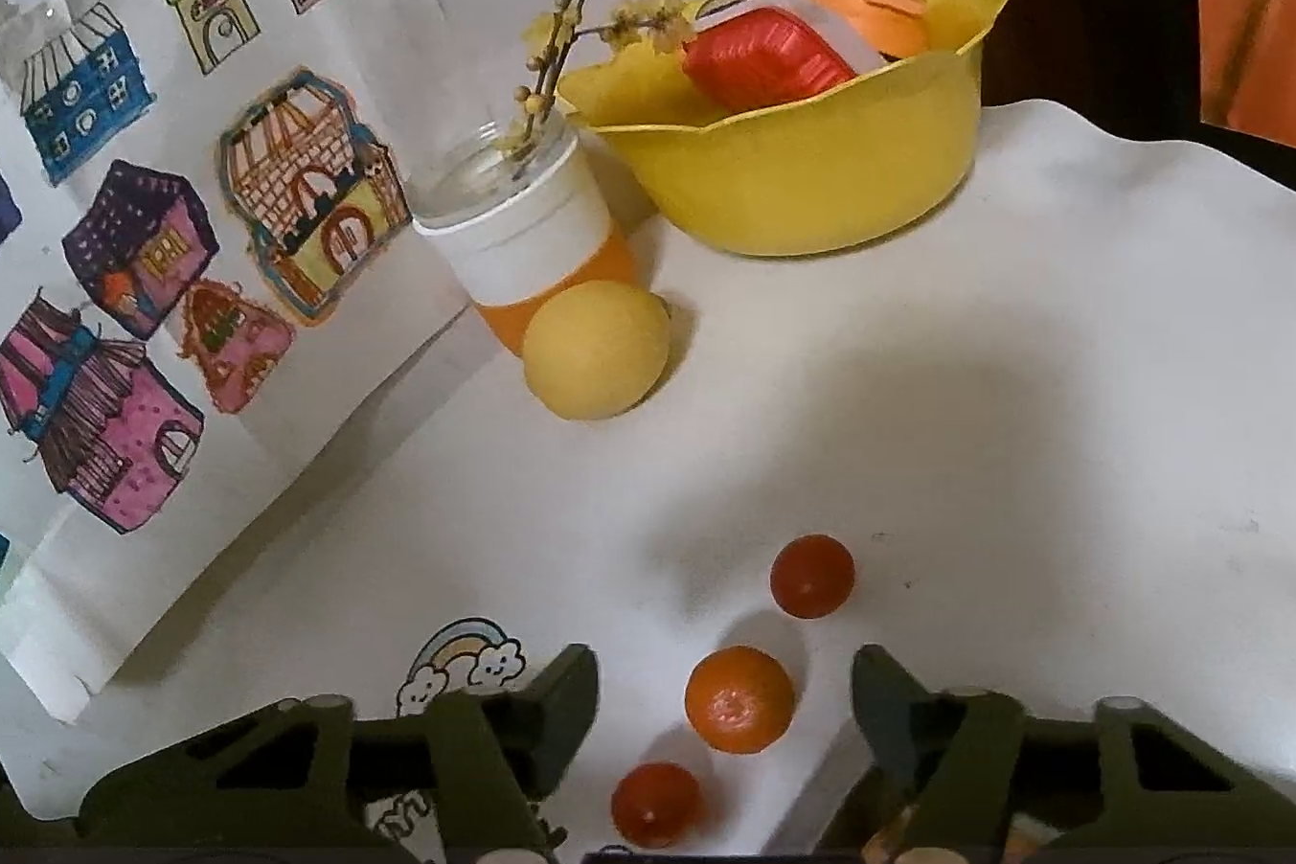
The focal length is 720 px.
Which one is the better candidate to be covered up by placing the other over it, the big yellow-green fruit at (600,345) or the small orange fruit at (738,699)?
the small orange fruit
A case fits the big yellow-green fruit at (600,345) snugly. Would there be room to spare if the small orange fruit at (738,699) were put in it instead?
yes
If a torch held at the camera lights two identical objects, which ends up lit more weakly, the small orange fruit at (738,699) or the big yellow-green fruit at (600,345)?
the big yellow-green fruit
